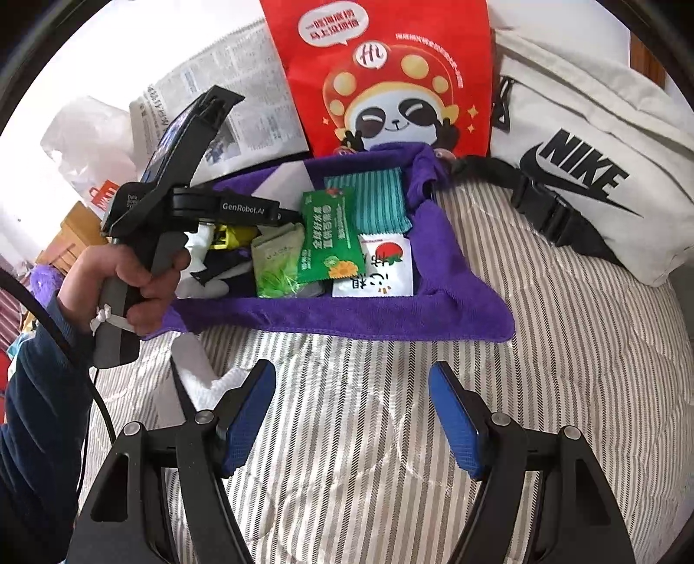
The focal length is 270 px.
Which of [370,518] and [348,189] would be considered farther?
[348,189]

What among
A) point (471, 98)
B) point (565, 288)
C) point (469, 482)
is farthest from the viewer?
point (471, 98)

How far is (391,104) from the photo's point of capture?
9.29 inches

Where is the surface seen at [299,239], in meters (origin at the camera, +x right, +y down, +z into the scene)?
(-0.048, -0.050, 0.231)

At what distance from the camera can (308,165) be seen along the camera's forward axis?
303 mm

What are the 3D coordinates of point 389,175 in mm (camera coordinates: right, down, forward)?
(41, -132, 271)

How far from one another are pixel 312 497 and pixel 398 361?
0.383 feet

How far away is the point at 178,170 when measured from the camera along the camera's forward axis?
0.429 feet

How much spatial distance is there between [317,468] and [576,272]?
275mm

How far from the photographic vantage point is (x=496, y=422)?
0.228 ft

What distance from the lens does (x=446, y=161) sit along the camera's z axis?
0.277 metres

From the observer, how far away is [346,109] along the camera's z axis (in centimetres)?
25.2

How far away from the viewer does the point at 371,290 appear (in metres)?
0.209

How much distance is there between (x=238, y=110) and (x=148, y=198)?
228mm

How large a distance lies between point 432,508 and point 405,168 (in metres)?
0.323

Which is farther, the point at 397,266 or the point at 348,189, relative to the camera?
the point at 348,189

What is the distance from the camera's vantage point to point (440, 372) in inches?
4.11
